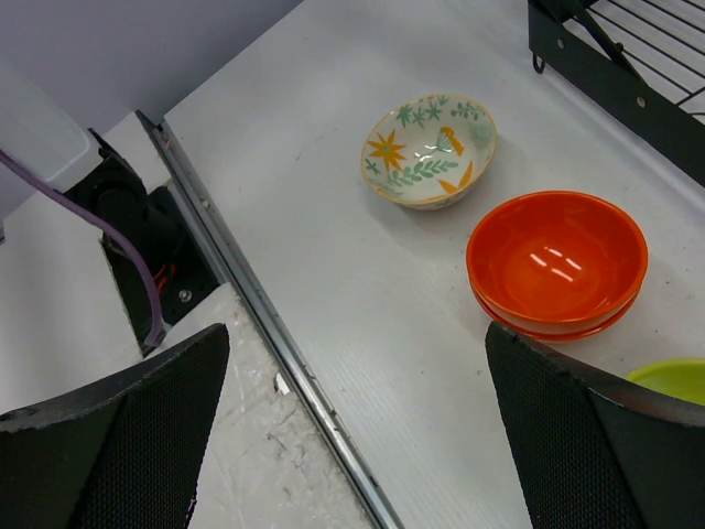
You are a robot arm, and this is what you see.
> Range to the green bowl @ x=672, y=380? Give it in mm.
244 millimetres
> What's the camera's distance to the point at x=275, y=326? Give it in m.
0.421 metres
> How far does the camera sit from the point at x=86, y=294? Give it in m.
0.528 metres
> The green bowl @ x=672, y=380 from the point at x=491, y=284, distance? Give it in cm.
11.8 centimetres
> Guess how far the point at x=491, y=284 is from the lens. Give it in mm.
308 millimetres
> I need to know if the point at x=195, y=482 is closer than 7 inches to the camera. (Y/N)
Y
